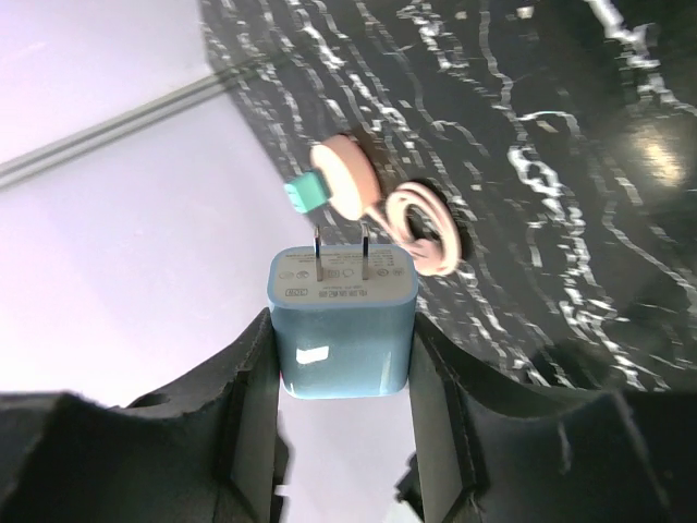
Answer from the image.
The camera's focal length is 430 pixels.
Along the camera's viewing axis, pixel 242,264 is 82.2 cm out.
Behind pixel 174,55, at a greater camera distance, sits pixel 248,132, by 12.0 cm.
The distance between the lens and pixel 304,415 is 79.7 cm.
